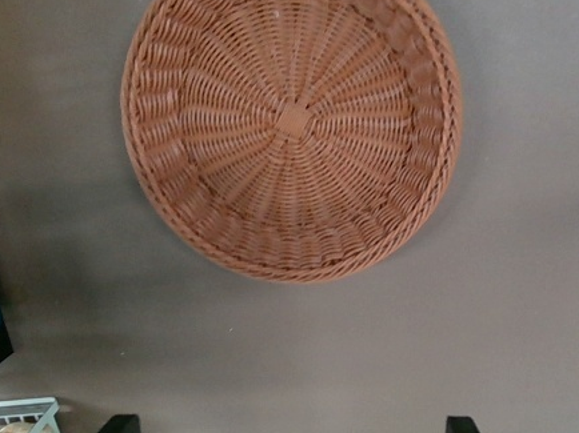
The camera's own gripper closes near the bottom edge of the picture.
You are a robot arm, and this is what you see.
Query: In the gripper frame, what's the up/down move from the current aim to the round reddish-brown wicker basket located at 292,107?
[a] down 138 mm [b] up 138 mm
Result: b
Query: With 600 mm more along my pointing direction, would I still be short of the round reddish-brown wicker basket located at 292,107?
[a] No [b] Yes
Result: a
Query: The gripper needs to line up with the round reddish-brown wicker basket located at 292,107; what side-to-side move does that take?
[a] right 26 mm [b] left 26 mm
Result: b
